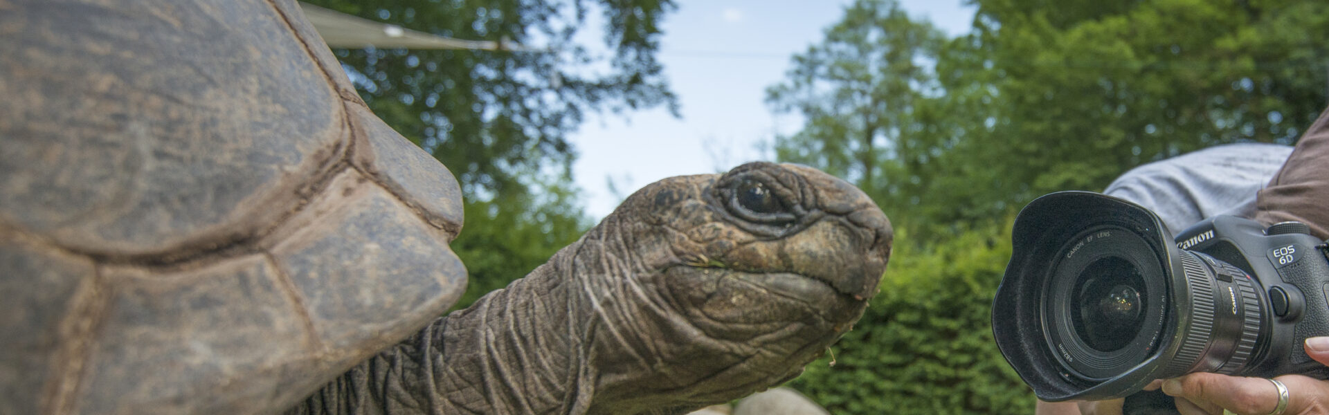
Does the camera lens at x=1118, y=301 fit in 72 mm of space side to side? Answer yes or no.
No.
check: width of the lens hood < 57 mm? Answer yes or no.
No.
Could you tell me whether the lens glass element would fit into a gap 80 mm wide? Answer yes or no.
Yes.
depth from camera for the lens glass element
474 mm.
